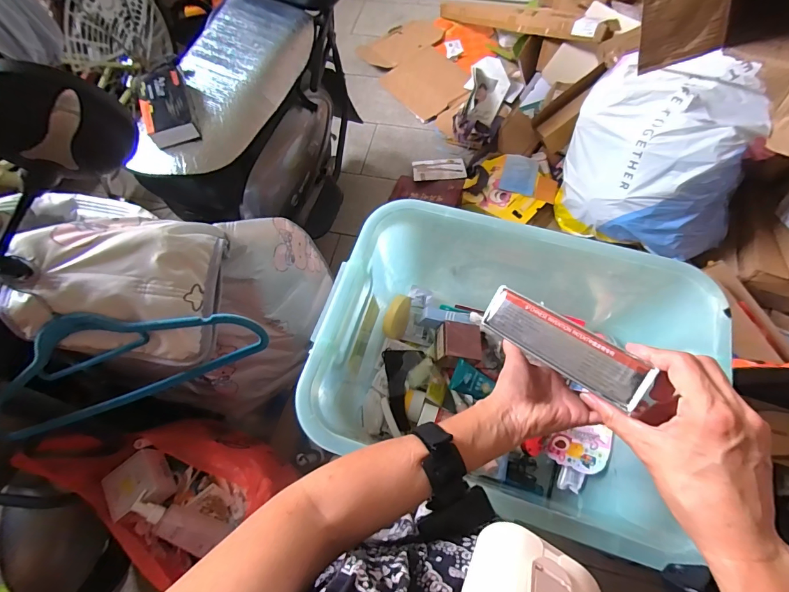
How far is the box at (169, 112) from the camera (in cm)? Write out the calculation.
Edge pixels: (154, 70), (179, 145)
True size ~ 17.4 cm
Size in the image = sqrt((179 - 154)**2 + (145 - 70)**2) = 79 px
Focal length ~ 380 px
Distance = focal length * true size / size in the image = 380 * 17.4 / 79 = 83.7 cm
